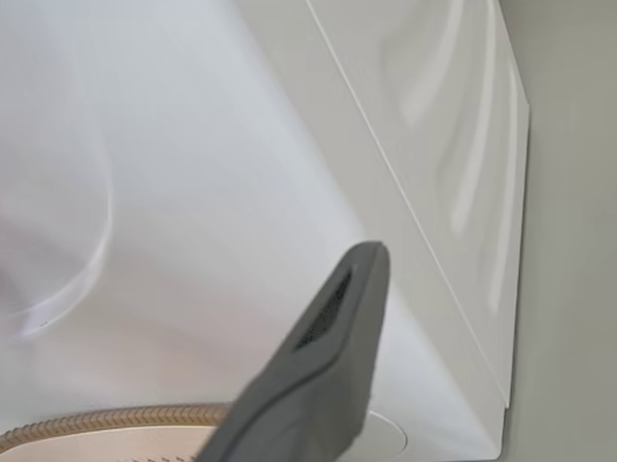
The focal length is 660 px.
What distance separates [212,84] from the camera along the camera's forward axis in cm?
26.7

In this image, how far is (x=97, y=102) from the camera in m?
0.295

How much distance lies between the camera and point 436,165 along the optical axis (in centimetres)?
40.9

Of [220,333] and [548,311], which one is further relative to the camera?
[548,311]

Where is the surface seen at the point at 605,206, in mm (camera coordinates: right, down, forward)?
(282, -20, 589)

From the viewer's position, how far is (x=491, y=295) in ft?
1.603

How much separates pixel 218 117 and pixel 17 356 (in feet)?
0.895

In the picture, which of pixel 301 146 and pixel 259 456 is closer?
pixel 259 456

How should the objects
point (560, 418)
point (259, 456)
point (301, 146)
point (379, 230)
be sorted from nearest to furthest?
1. point (259, 456)
2. point (301, 146)
3. point (379, 230)
4. point (560, 418)

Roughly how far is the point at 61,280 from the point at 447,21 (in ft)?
0.966

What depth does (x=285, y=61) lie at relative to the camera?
10.52 inches

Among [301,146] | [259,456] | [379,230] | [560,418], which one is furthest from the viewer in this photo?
[560,418]

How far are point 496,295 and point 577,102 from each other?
332 millimetres

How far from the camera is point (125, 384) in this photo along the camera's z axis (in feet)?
1.551

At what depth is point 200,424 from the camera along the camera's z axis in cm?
45.8

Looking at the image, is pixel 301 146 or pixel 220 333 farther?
pixel 220 333

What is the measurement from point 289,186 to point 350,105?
0.049 m

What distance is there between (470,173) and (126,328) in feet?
0.787

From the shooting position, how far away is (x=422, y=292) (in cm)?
36.6

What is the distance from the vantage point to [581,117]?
69.1cm

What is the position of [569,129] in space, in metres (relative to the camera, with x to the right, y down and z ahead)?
(0.288, -0.111, 0.687)

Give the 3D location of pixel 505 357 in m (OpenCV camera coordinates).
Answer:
(0.151, 0.101, 0.503)

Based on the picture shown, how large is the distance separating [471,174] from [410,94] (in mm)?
120
